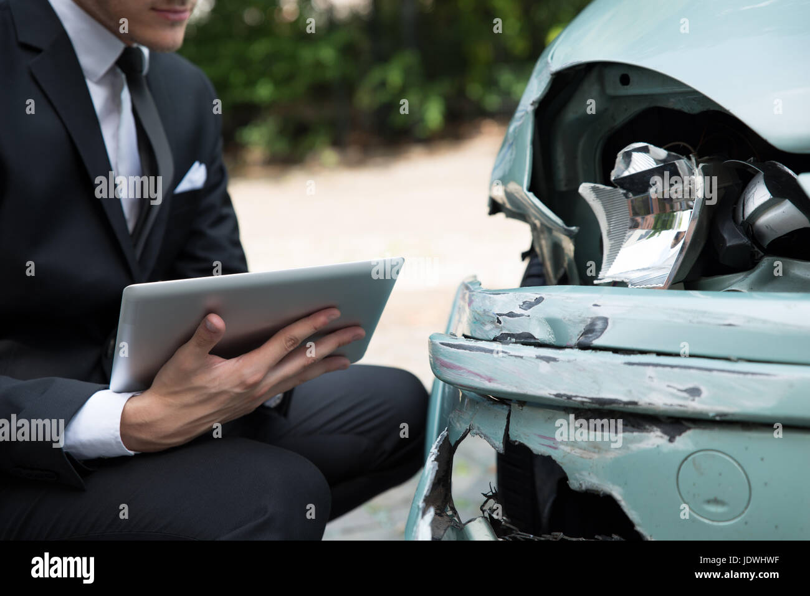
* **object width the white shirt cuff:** 6.7 cm.
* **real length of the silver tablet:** 24.4 cm.
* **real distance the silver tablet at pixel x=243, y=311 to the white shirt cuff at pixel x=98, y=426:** 17.1 cm.
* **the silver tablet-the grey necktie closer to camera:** The silver tablet.
